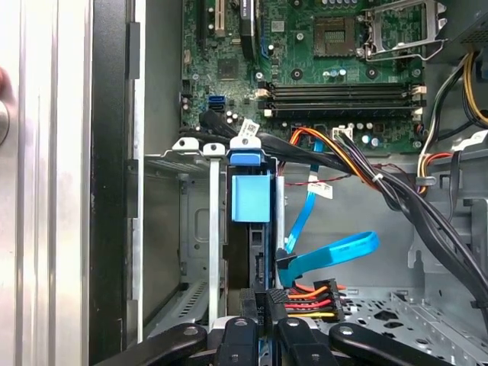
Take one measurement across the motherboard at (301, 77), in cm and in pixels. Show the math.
Physical size: about 24.4 cm
Edge pixels: (182, 77), (423, 77)
Size in pixels = 423 - 182 = 241 px
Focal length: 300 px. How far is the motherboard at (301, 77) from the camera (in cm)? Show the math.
Depth = focal length * physical size / size in pixels = 300 * 24.4 / 241 = 30.4 cm
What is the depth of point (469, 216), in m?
0.298
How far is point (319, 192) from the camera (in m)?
0.259
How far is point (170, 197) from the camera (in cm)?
29.3
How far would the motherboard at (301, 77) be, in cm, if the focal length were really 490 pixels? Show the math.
Depth = focal length * physical size / size in pixels = 490 * 24.4 / 241 = 49.6 cm
